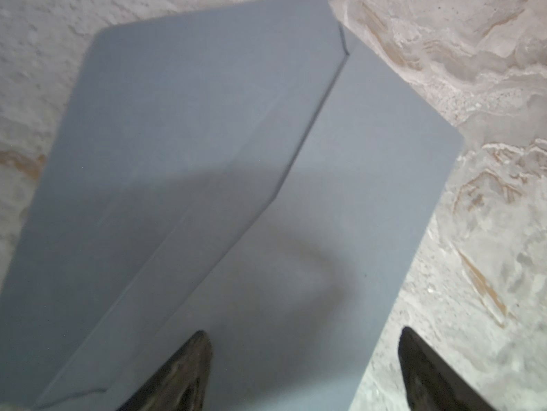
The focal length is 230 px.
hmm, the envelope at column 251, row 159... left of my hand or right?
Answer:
left
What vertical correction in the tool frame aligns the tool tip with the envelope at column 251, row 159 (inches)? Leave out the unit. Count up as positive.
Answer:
2.2
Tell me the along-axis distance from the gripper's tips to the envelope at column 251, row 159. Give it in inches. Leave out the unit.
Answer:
1.9
